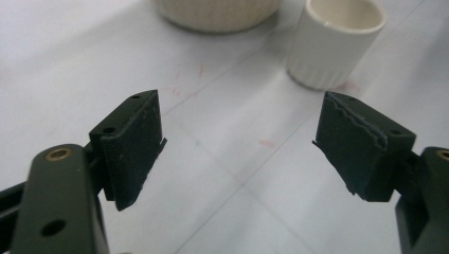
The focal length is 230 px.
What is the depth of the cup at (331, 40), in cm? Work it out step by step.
Real span ~ 6.0 cm
Edge pixels: (297, 28), (365, 53)
Span in pixels = sqrt((365 - 297)**2 + (53 - 28)**2) = 72 px
Distance = focal length * real span / span in pixels = 230 * 6.0 / 72 = 19.2 cm
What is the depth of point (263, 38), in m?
0.27
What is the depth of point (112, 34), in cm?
26.5
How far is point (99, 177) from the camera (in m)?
0.07
